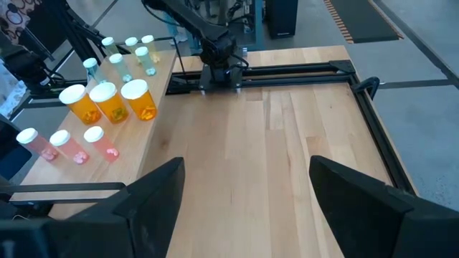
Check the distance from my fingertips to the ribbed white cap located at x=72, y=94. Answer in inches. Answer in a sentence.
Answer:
From the fingertips, the distance to the ribbed white cap located at x=72, y=94 comes to 16.7in.
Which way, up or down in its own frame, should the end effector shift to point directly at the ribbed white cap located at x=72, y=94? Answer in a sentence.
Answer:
In the gripper's own frame, the vertical direction toward the ribbed white cap located at x=72, y=94 is down.
